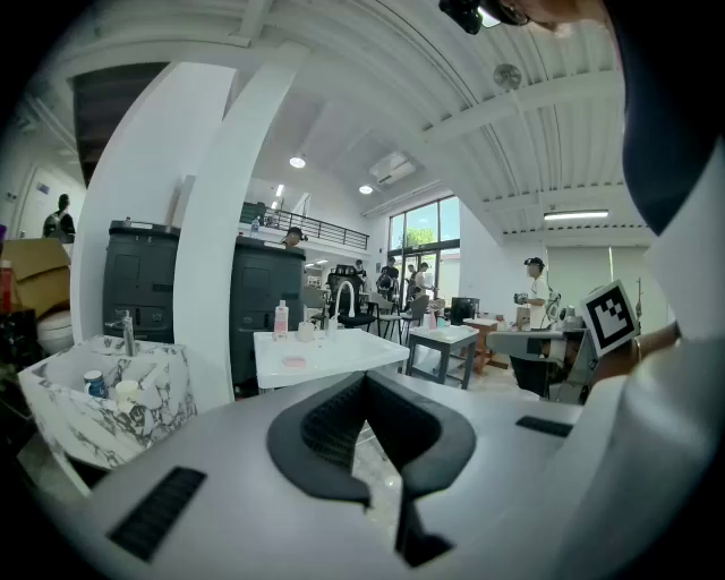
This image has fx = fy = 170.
Question: Work out how far the cup located at (307, 332) is from the camera's viewpoint. Answer in a sentence.
Answer: The range from the camera to the cup located at (307, 332) is 0.88 metres.

Question: Work out how far the spot at (358, 211) is from the camera's viewpoint. Answer in a sentence.
Answer: The range from the camera to the spot at (358, 211) is 6.94 metres.

Question: Work out how far the spot at (296, 301) is from the camera's viewpoint. Answer in a sentence.
Answer: The range from the camera to the spot at (296, 301) is 1.09 metres.

Question: Work out how far the spot at (399, 248) is from the camera's viewpoint. Answer in a sentence.
Answer: The range from the camera to the spot at (399, 248) is 6.62 metres.

Question: Work out how far the spot at (501, 321) is from the camera's viewpoint. Answer in a sentence.
Answer: The range from the camera to the spot at (501, 321) is 3.48 metres.

Question: Work out how far the spot at (327, 223) is from the camera's viewpoint. Answer in a sentence.
Answer: The range from the camera to the spot at (327, 223) is 6.18 metres.

Question: Guess how far the spot at (282, 154) is from the lens. Answer in a sentence.
Answer: The estimated depth of the spot at (282, 154) from the camera is 4.55 metres.

Question: So is the spot at (225, 172) further from the camera than 1 metre, would you say? (yes/no)
Answer: No

